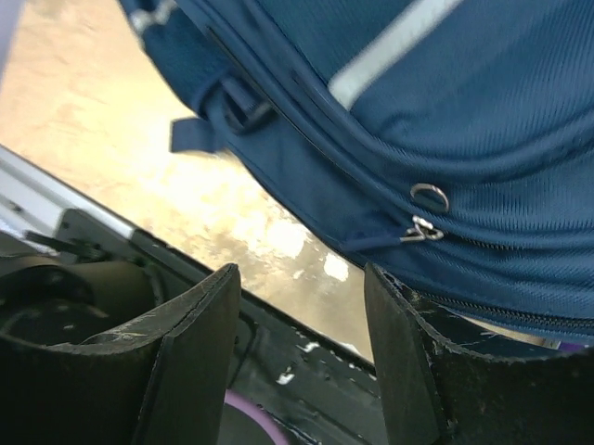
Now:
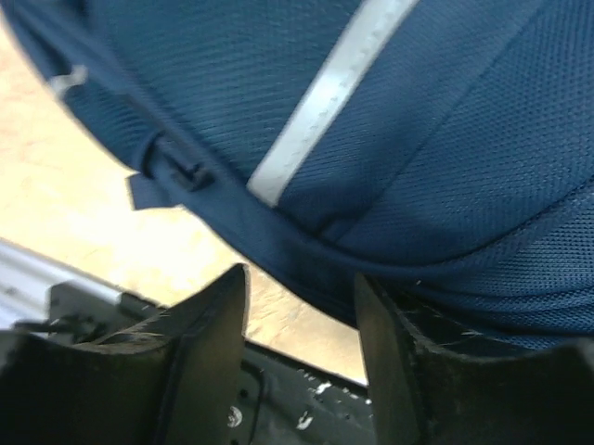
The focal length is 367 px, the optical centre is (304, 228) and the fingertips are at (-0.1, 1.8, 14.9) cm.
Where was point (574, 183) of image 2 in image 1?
out of view
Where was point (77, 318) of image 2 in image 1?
[84, 243]
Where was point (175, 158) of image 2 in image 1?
[235, 98]
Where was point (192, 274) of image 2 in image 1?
[209, 222]
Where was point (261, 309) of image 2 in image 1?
[268, 264]
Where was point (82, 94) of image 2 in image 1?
[160, 32]
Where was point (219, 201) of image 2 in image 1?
[262, 146]
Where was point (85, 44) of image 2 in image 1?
out of view
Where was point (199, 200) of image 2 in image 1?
[243, 143]
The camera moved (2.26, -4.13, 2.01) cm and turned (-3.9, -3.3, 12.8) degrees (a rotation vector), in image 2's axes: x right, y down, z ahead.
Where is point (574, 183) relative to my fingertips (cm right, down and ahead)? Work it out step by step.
Same point in image 1: out of view, so can't triangulate
Estimated depth ≈ 7.4 cm
Right of the camera = (x - centre x) * depth / focal length = (574 - 304) * 7.4 / 367 = 5.4 cm
Down from the camera = (y - centre y) * depth / focal length = (183 - 228) * 7.4 / 367 = -0.9 cm
Offset = (right, down, depth) - fingertips = (5.4, -0.9, 7.4) - (-0.1, 1.8, 14.9) = (5.5, -2.7, -7.5) cm
Between the fingers? no
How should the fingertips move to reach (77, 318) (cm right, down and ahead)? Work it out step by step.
Same point in image 1: (84, 243)
Lens distortion: small
With the camera's turn undone = (84, 243) rotated by (3.9, 3.3, -12.8) degrees = (118, 262)
Disparity in y = 262 - 318 = -56 px
Pixels from centre = 262 - 228 = 34 px
Depth = (focal length * move down - pixels from centre * move ahead) / disparity = (367 * (-4.13) - 34 * 2.01) / (-56) = (-1515.71 - 68.34) / (-56) = -1584.05 / (-56) = 28.3 cm
Right of the camera ≈ -17.7 cm
Down from the camera ≈ 7.1 cm
Offset = (right, down, depth) - fingertips = (-17.7, 7.1, 28.3) - (-0.1, 1.8, 14.9) = (-17.6, 5.3, 13.4) cm
Between the fingers? no
